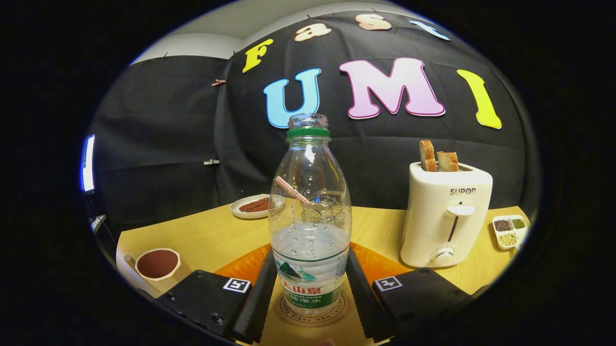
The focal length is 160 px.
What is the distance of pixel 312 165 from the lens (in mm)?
99

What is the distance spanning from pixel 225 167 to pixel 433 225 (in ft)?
3.60

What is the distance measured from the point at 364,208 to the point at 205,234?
0.47 meters

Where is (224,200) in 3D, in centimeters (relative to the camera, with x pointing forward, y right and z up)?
(96.1, -59.9, -16.9)

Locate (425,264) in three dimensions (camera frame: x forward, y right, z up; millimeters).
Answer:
(147, 161, -138)

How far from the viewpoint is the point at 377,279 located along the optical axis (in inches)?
2.90

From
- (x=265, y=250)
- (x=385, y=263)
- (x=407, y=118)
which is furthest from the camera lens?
(x=407, y=118)

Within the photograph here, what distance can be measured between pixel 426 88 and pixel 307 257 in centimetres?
60.0

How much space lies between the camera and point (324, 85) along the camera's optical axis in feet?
1.67

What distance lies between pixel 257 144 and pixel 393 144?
650 millimetres

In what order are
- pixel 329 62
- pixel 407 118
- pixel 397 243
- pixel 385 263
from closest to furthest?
pixel 385 263
pixel 397 243
pixel 407 118
pixel 329 62

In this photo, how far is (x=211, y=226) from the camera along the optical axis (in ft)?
1.31

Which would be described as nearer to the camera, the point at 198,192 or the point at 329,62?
the point at 329,62

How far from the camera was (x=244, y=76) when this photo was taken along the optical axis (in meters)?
0.76

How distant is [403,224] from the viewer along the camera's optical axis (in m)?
0.31

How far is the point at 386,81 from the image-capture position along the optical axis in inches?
15.38

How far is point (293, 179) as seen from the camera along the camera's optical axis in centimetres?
9.8

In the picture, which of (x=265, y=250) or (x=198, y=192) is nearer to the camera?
(x=265, y=250)

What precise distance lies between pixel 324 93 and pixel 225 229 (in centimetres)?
63.0

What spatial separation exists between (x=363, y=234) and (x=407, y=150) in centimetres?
32.1

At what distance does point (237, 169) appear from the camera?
922 millimetres

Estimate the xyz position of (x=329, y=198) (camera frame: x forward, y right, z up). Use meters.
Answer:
(0.098, 0.011, -0.014)

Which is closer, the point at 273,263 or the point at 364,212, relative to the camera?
the point at 273,263
